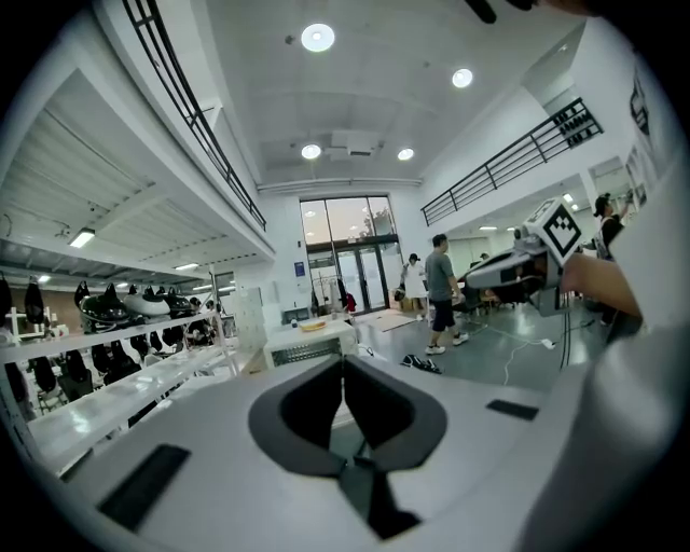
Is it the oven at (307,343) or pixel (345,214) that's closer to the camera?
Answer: the oven at (307,343)
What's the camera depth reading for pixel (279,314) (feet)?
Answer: roughly 14 ft
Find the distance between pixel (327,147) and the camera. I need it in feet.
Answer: roughly 14 ft
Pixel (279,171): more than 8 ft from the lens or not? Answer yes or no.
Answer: yes
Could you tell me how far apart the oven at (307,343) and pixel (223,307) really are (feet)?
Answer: roughly 17 ft
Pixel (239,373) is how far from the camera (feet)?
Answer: roughly 7 ft
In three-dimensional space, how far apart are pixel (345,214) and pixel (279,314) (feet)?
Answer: roughly 13 ft
